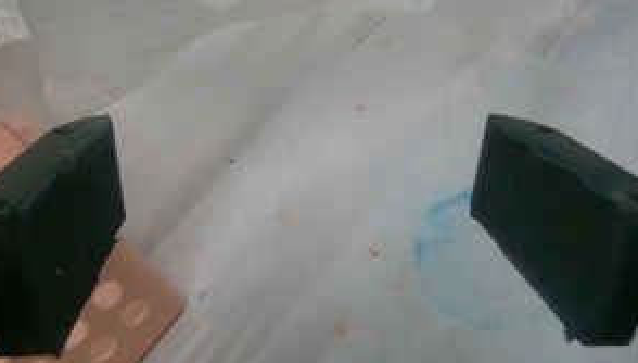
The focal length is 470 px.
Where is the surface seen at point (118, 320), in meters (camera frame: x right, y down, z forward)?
(-0.066, 0.046, 0.149)

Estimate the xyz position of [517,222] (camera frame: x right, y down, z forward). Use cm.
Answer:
(3.9, 0.8, 9.8)

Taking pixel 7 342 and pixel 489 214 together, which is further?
pixel 489 214

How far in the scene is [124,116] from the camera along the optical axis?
10.46 inches

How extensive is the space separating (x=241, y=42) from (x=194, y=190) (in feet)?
0.35

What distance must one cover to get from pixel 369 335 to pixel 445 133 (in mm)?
85

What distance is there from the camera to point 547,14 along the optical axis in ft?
0.70

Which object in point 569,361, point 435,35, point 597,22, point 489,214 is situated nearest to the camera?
point 489,214

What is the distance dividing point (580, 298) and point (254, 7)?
258 millimetres

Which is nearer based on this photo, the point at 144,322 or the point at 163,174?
the point at 144,322

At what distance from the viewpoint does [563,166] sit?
85 mm

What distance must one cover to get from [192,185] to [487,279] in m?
0.13

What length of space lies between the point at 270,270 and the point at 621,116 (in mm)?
135

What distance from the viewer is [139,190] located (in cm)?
22.4

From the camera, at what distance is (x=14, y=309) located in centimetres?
6.7

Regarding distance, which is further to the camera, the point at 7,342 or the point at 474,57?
the point at 474,57

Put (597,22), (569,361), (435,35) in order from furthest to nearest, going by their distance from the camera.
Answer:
(435,35) > (597,22) > (569,361)

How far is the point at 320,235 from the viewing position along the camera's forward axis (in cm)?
17.9

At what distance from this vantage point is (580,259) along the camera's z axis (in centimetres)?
8.2

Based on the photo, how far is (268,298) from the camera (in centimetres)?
16.9

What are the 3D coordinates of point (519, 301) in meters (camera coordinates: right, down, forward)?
(0.059, 0.035, 0.146)

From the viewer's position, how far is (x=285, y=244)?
181mm
